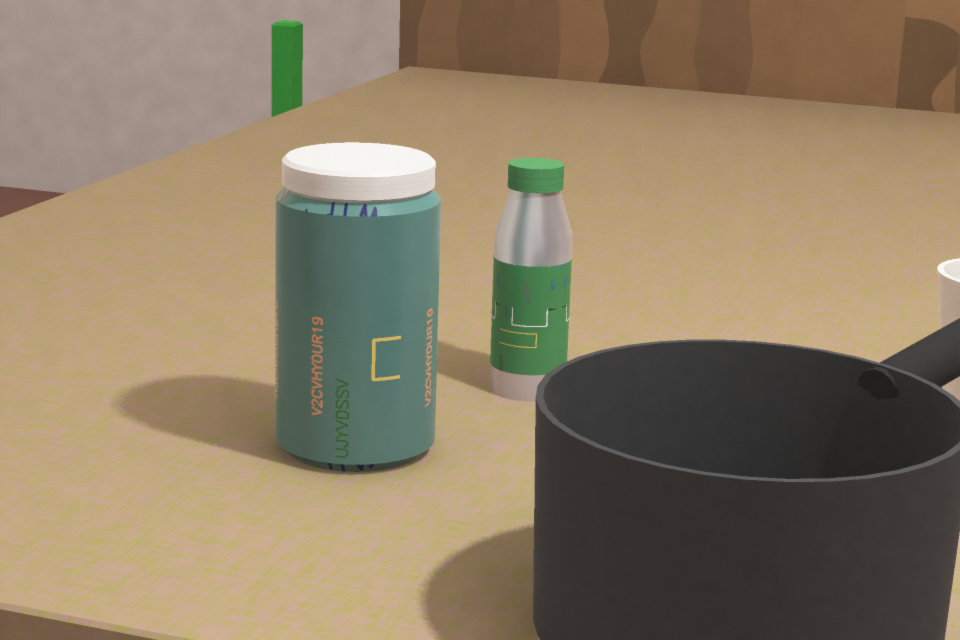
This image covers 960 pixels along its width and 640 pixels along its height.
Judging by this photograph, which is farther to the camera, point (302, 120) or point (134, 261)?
point (302, 120)

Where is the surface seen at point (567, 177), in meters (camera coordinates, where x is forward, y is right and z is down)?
(1.595, 0.073, -0.120)

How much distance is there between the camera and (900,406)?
792 millimetres

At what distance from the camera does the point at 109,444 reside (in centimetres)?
95.0

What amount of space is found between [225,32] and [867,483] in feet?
13.700

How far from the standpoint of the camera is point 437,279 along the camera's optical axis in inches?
36.39

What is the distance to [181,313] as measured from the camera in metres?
1.175

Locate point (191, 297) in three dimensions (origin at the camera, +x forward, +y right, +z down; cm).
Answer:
(121.0, -18.4, -1.4)

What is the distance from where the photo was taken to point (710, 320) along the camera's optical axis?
1195 millimetres

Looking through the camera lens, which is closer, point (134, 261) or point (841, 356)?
point (841, 356)

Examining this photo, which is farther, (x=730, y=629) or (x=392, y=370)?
(x=392, y=370)

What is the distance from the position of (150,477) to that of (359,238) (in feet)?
0.505

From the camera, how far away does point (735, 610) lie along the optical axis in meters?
0.680

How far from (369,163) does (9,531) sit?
0.237m

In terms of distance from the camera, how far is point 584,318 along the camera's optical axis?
3.908 ft

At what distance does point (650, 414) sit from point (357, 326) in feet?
0.507

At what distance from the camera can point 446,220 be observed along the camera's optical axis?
1433mm
